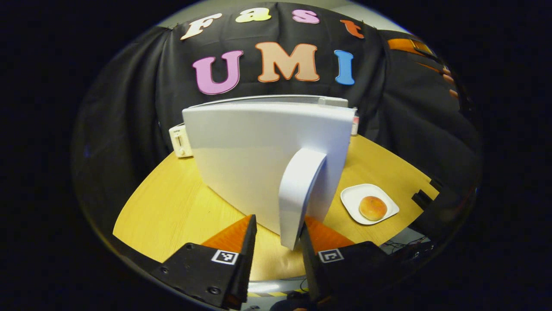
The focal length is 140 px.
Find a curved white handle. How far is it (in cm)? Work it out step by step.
Pixel: (297, 194)
Edges: (278, 191), (308, 201)
Apparent size = sqrt((308 - 278)^2 + (201 - 191)^2) = 32 px
True size ≈ 2.1 cm
Distance from the camera = focal length * true size / apparent size = 140 * 2.1 / 32 = 9.2 cm
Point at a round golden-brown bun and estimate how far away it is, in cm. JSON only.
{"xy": [372, 207], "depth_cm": 23.0}
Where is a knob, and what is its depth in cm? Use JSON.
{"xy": [182, 152], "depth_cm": 52.2}
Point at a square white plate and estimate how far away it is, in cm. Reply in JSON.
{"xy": [351, 200], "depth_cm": 29.1}
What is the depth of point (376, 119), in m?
0.826
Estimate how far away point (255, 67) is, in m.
0.607
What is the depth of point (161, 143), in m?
0.671
